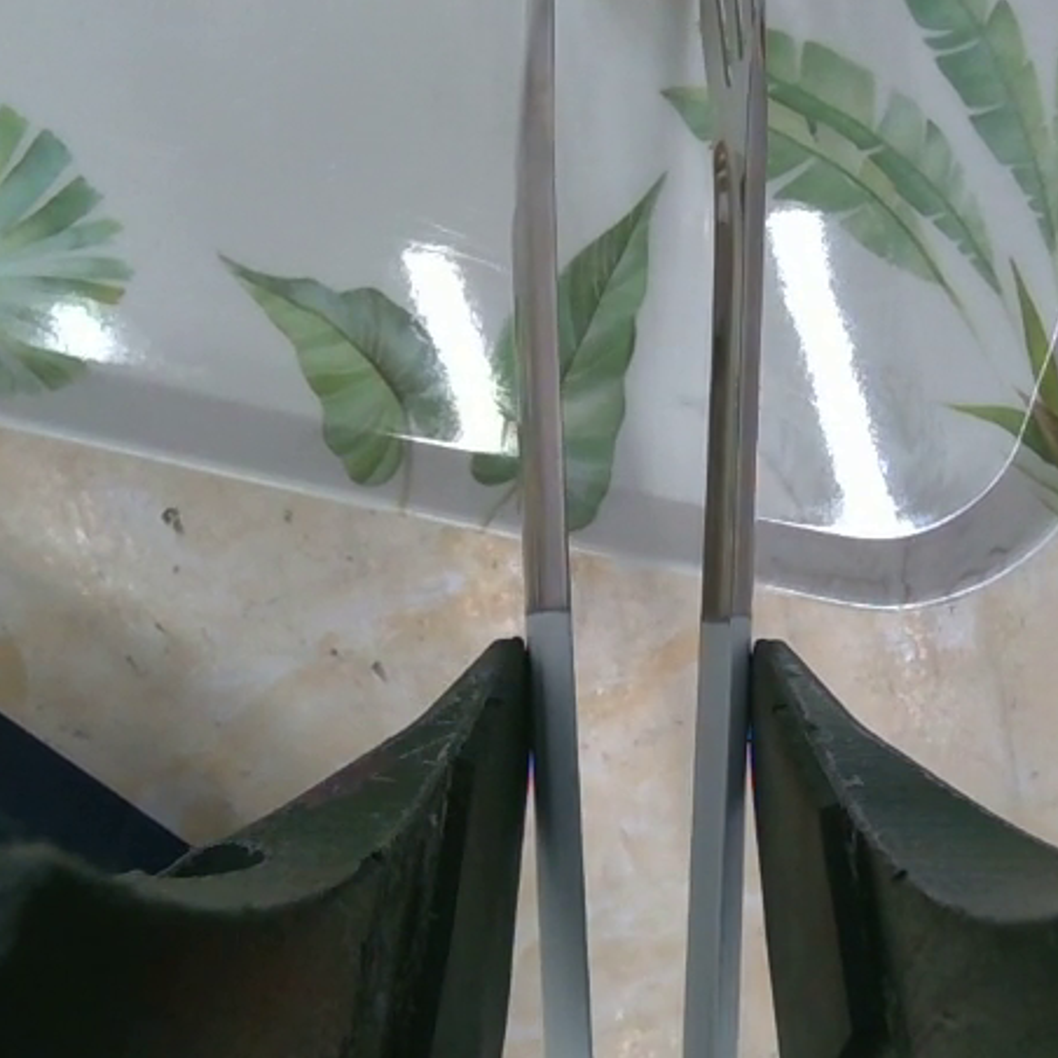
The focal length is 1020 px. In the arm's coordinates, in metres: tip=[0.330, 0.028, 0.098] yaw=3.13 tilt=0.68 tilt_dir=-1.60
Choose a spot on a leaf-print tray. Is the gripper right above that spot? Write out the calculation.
Leaf-print tray: at (265, 97)
Spot straight below the gripper: (648, 546)
Gap right in the image ≈ -0.075 m
Gap up in the image ≈ 0.092 m
Image right, in the arm's axes = (cos(yaw), sin(yaw)) = (cos(3.13), sin(3.13)) = (-1.000, 0.012)
Image up, in the arm's axes = (-sin(yaw), cos(yaw)) = (-0.012, -1.000)
Move = gap right · image right + gap up · image up = -0.075 · (-1.000, 0.012) + 0.092 · (-0.012, -1.000) = (0.074, -0.093) m
Goal = tip + move = (0.330, 0.028) + (0.074, -0.093) = (0.404, -0.065) m
Distance to move = √(0.074² + (-0.093)²) = 0.119 m
Lined up (within 0.02 m)? 0.119 ≥ 0.02, so no
